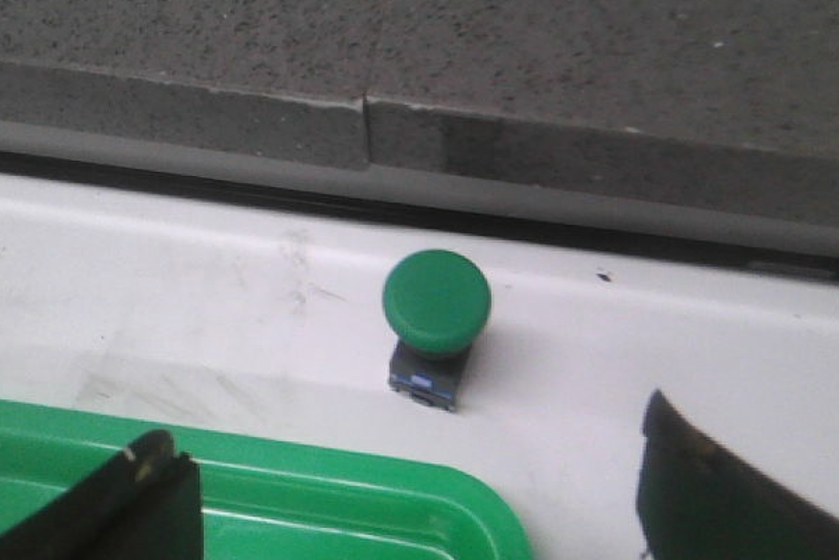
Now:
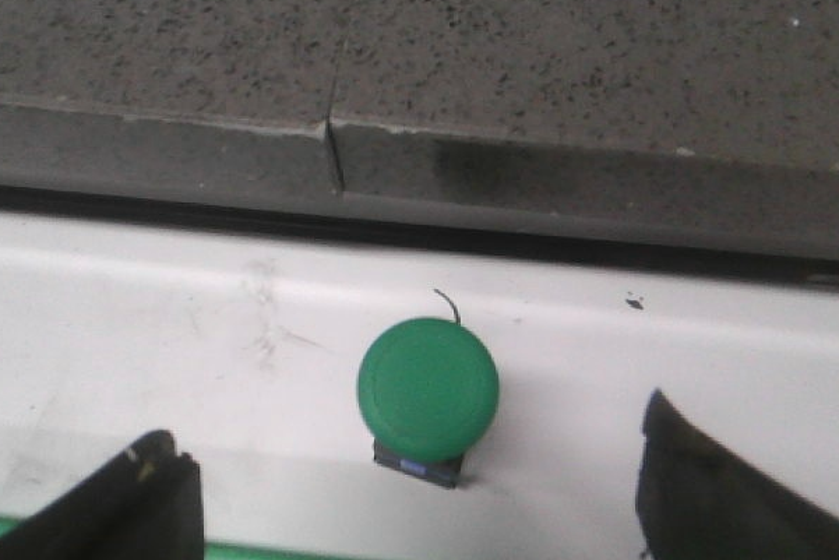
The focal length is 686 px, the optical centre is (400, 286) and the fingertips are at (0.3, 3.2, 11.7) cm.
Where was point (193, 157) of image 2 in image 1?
[257, 126]
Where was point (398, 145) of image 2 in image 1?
[417, 120]
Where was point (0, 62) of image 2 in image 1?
[114, 46]
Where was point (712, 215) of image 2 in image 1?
[658, 188]
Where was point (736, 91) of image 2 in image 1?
[671, 90]
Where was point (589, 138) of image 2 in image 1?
[562, 118]
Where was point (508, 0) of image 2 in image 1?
[502, 20]
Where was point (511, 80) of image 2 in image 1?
[503, 75]
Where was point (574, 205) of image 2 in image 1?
[552, 178]
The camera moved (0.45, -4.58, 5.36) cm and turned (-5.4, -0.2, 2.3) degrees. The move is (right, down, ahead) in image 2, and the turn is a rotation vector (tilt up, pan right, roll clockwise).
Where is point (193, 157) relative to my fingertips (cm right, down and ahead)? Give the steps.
Same point in image 1: (257, 126)
Lens distortion: small
With the camera's turn undone = (257, 126) rotated by (5.4, 0.2, -2.3) degrees = (248, 62)
Shift in y = 62 - 157 = -95 px
Pixels from centre = 62 - 286 = -224 px
Depth = (focal length * move down - pixels from centre * move ahead) / shift = (686 * (-4.58) - (-224) * 5.36) / (-95) = (-3141.88 - (-1200.64)) / (-95) = -1941.24 / (-95) = 20.4 cm
Right of the camera = (x - centre x) * depth / focal length = (193 - 400) * 20.4 / 686 = -6.2 cm
Down from the camera = (y - centre y) * depth / focal length = (157 - 286) * 20.4 / 686 = -3.8 cm
Offset = (right, down, depth) - fingertips = (-6.2, -3.8, 20.4) - (0.3, 3.2, 11.7) = (-6.5, -7.0, 8.7) cm
Is that point where the fingertips would close? no
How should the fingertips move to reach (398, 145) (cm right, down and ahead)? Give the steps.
Same point in image 1: (417, 120)
Lens distortion: small
With the camera's turn undone = (417, 120) rotated by (5.4, 0.2, -2.3) degrees = (412, 49)
Shift in y = 49 - 145 = -96 px
Pixels from centre = 49 - 286 = -237 px
Depth = (focal length * move down - pixels from centre * move ahead) / shift = (686 * (-4.58) - (-237) * 5.36) / (-96) = (-3141.88 - (-1270.32)) / (-96) = -1871.56 / (-96) = 19.5 cm
Right of the camera = (x - centre x) * depth / focal length = (398 - 400) * 19.5 / 686 = -0.1 cm
Down from the camera = (y - centre y) * depth / focal length = (145 - 286) * 19.5 / 686 = -4.0 cm
Offset = (right, down, depth) - fingertips = (-0.1, -4.0, 19.5) - (0.3, 3.2, 11.7) = (-0.4, -7.2, 7.8) cm
Is that point where the fingertips would close? no
